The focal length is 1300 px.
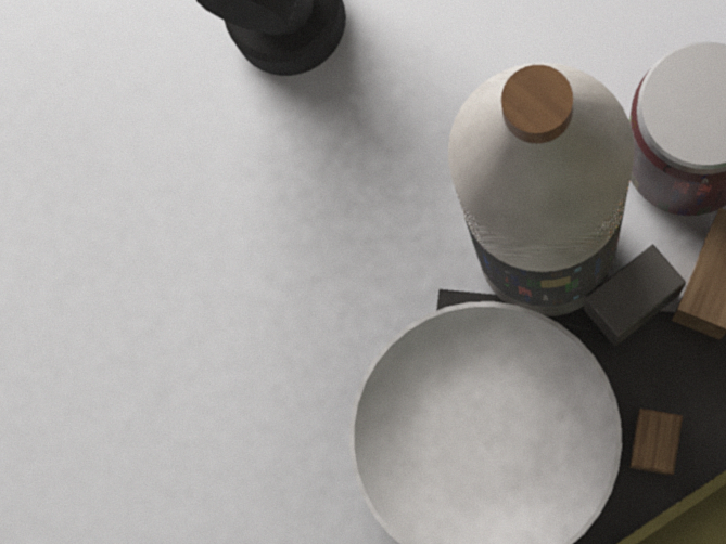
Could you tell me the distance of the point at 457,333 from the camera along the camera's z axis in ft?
2.71

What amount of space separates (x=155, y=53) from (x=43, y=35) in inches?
3.34

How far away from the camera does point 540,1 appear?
876 millimetres

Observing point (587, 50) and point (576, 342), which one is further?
point (587, 50)

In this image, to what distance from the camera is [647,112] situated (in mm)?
739

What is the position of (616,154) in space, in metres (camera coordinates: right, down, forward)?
(0.117, -0.054, 0.596)

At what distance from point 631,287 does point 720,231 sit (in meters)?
0.06

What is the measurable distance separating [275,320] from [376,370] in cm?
8.6

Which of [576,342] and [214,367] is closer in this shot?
[576,342]

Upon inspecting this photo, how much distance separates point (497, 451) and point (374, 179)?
0.20m

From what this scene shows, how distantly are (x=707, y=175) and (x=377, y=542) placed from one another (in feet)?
1.00

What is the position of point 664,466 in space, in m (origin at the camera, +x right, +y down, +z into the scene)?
(0.181, 0.117, 0.780)

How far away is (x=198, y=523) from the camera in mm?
845

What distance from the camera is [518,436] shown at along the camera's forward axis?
0.82 meters

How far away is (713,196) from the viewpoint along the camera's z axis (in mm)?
782

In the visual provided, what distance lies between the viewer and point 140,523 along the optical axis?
850 mm

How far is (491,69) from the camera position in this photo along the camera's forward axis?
34.34 inches

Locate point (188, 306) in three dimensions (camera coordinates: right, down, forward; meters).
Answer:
(-0.117, 0.023, 0.873)

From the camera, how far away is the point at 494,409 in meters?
0.82

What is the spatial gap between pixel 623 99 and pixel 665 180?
108 mm
